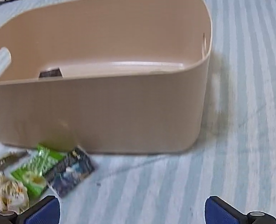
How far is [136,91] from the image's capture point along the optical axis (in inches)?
8.50

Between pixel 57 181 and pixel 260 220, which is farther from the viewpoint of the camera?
pixel 57 181

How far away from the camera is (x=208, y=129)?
0.300 m

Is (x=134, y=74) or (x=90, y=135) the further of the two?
(x=90, y=135)

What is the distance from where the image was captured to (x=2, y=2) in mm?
797

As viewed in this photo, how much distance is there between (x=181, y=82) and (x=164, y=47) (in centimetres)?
20.0

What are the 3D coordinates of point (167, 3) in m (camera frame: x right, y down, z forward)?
(0.041, -0.152, 0.349)

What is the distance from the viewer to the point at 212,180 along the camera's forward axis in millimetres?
253

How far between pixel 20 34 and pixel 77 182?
0.269 meters

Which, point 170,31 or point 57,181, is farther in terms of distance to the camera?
point 170,31

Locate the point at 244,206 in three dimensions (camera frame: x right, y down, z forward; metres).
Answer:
(0.102, 0.088, 0.227)

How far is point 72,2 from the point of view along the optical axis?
372 millimetres

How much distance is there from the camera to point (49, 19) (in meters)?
0.393

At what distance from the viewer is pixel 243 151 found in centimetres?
27.0

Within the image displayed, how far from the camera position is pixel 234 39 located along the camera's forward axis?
0.429 metres

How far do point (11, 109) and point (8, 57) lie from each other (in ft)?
0.955

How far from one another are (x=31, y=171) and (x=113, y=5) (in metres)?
0.253
